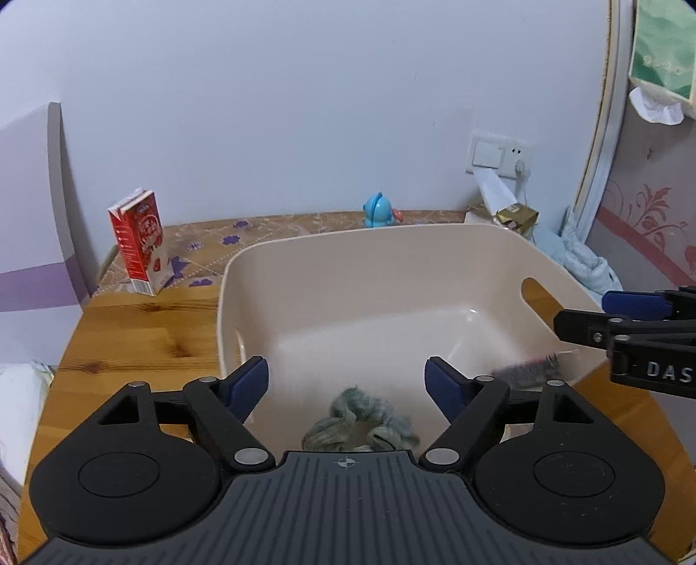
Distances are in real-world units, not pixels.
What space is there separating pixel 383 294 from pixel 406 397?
111 mm

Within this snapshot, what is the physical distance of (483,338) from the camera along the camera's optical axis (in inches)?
13.84

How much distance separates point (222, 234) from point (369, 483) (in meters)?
0.526

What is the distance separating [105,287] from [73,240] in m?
0.234

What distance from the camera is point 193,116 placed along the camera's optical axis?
44.1 cm

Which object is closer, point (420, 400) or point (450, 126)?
point (420, 400)

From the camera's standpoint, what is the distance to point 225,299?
0.696 ft

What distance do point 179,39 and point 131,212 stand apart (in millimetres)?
309

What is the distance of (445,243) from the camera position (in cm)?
32.8

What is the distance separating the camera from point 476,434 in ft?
0.220

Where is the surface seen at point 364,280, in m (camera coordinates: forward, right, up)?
(0.324, 0.017, 0.003)

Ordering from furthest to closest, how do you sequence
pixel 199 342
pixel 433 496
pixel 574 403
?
1. pixel 199 342
2. pixel 574 403
3. pixel 433 496

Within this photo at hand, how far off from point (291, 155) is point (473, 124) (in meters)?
0.358

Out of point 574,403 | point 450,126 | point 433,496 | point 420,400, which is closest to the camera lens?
point 433,496

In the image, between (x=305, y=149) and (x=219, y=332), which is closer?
(x=219, y=332)

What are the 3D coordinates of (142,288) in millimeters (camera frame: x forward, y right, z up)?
(374, -276, -6)

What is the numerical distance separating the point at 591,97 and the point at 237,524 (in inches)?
36.73

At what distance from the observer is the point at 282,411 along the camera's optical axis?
10.66 inches

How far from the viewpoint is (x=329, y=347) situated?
331 millimetres

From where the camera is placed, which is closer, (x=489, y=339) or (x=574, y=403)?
(x=574, y=403)

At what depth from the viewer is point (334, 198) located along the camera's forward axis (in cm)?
59.1

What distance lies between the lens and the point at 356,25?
40.3cm

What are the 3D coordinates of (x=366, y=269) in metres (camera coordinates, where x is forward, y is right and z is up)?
(0.317, 0.018, 0.015)
